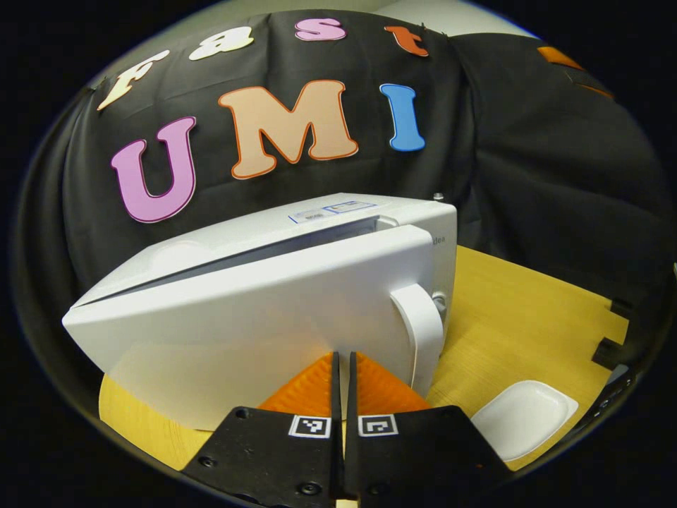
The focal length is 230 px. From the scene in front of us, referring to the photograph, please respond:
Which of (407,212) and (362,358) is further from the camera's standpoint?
(407,212)

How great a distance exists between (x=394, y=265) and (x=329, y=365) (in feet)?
0.248

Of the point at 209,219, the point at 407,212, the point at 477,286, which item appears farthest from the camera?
the point at 209,219

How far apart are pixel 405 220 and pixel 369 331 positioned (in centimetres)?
9.3

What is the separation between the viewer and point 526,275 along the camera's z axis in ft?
1.312

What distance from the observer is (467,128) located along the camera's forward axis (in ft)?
2.111

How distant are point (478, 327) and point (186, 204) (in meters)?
0.699

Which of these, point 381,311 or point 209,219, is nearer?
point 381,311

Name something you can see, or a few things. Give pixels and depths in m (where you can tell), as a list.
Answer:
- empty white dish [522,418]
- curved white door handle [421,330]: 0.118 m
- white microwave [274,310]: 0.109 m
- wooden table [521,317]: 0.293 m

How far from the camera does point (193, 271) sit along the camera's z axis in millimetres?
125

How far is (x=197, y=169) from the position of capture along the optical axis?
443 mm

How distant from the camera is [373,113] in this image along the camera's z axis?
20.84 inches

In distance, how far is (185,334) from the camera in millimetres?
96

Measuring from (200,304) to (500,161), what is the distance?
0.979 meters

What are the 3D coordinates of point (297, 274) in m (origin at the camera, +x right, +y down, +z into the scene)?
(-0.020, 0.011, 0.108)

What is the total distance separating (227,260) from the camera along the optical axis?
0.134 meters

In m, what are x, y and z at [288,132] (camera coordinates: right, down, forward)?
(-0.129, -0.347, 0.480)

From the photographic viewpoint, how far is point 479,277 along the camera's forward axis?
1.472 feet
